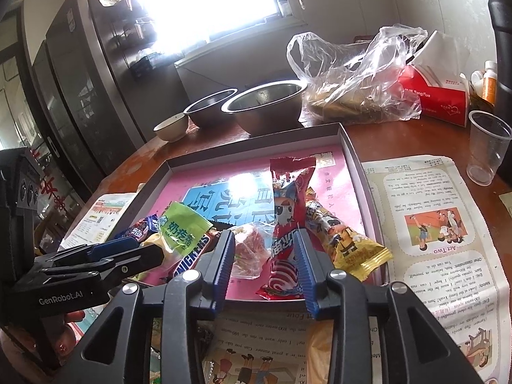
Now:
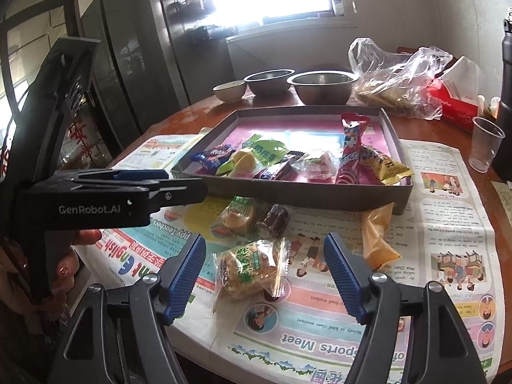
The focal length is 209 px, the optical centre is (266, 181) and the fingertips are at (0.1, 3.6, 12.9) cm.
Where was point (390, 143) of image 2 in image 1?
[355, 178]
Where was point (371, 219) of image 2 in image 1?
[316, 346]
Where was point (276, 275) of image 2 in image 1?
out of view
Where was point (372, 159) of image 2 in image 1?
[322, 235]
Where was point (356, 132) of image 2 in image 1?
[291, 194]
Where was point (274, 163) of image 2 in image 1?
[192, 249]
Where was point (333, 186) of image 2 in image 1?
[258, 303]
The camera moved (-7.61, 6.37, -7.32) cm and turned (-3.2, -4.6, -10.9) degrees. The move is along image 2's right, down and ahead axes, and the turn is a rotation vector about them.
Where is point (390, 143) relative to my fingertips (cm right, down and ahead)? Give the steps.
Same point in image 1: (355, 178)
Lens distortion: too large to triangulate
Estimated depth ≈ 26.6 cm
Right of the camera ≈ 18.4 cm
Down from the camera ≈ -5.7 cm
From the fingertips = (right, down, depth) − fingertips = (18.4, -5.7, 26.6) − (0.1, 3.6, 12.9) = (18.3, -9.3, 13.7) cm
If I closed now, would that point be between the fingertips? no
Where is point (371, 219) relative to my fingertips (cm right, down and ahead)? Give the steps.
Same point in image 1: (316, 346)
Lens distortion: too large to triangulate
Estimated depth ≈ 17.0 cm
Right of the camera ≈ 9.6 cm
Down from the camera ≈ 3.4 cm
From the fingertips = (right, down, depth) − fingertips = (9.6, 3.4, 17.0) − (0.1, 3.6, 12.9) = (9.5, -0.2, 4.1) cm
If I closed now, would that point be between the fingertips? no
